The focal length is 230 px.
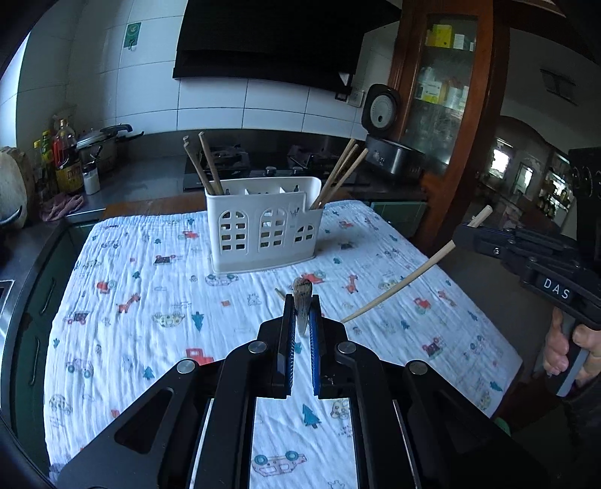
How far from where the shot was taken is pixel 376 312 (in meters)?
0.35

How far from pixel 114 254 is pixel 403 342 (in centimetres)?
54.9

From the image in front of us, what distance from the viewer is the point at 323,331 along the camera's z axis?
91 millimetres

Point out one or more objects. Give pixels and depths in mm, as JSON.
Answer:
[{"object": "printed cloth", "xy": [150, 301], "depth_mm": 294}, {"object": "chopstick", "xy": [303, 297], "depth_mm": 110}]

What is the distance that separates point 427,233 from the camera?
1138mm

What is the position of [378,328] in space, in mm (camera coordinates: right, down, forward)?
(117, 132, 327)

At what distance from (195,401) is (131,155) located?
119.1 centimetres

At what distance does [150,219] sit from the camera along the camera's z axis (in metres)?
0.47

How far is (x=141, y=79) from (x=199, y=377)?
1214 millimetres

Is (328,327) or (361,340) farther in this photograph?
(361,340)

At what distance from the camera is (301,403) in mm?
221

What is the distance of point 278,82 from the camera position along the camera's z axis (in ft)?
3.14

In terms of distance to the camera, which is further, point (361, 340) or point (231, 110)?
point (231, 110)

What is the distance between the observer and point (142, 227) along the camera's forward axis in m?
0.44

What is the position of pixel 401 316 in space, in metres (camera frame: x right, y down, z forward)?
(0.167, 0.125, 0.354)

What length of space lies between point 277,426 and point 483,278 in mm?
2639

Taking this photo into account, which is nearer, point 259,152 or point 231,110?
point 231,110

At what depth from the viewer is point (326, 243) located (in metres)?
0.50
